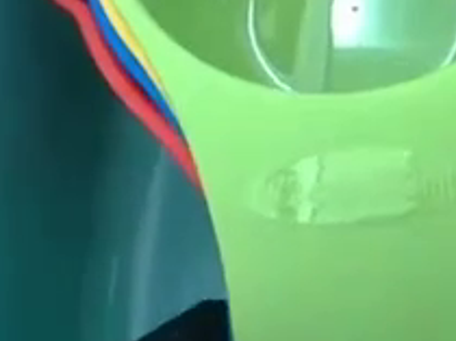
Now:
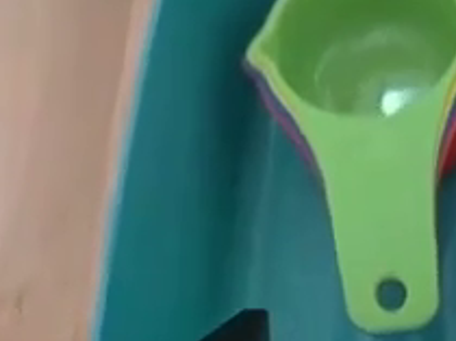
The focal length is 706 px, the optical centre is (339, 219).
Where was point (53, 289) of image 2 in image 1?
out of view
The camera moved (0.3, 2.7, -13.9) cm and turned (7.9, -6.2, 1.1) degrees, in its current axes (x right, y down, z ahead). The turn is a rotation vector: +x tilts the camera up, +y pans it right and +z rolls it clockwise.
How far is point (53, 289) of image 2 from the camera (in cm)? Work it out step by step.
In image 1: out of view, so can't triangulate
Depth ≈ 30.8 cm
